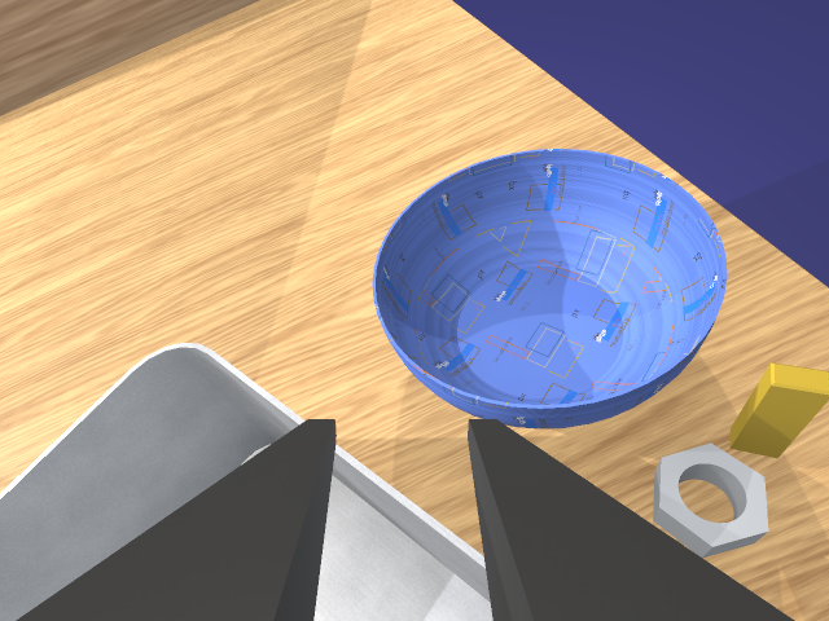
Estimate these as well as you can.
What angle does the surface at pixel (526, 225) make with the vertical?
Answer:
42 degrees
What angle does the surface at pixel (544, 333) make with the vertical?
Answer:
90 degrees
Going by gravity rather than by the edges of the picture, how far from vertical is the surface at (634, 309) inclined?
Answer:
54 degrees
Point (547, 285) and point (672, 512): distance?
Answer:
12.1 centimeters
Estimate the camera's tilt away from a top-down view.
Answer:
38 degrees
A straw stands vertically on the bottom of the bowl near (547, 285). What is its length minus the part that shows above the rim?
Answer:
5.2 centimeters
